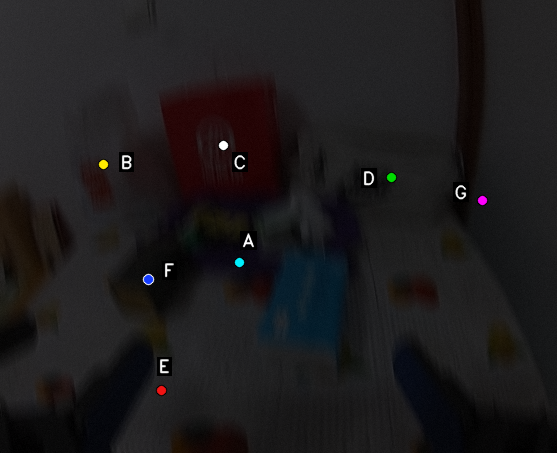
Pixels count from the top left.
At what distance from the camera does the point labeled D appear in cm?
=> 53.6
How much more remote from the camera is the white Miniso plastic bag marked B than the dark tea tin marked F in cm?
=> 14.9
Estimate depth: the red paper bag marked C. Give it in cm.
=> 58.0
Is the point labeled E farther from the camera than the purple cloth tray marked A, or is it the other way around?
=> purple cloth tray marked A
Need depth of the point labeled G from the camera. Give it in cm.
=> 60.8
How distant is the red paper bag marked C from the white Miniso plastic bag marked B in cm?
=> 26.0
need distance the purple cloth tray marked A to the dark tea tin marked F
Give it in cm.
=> 14.4
